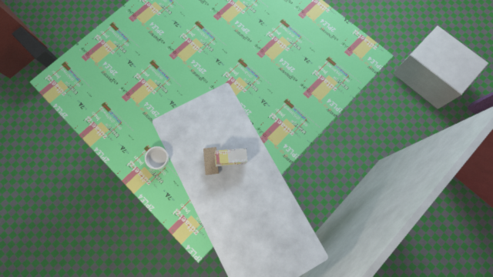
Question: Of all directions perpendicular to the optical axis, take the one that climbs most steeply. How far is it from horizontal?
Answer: Around 15 degrees.

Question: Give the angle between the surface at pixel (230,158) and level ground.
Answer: Around 11 degrees.

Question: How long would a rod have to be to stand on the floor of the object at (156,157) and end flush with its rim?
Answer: Around 2.4 cm.

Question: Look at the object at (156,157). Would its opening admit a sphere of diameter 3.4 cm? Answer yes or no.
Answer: Yes.

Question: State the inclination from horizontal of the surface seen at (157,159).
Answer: Around 0 degrees.

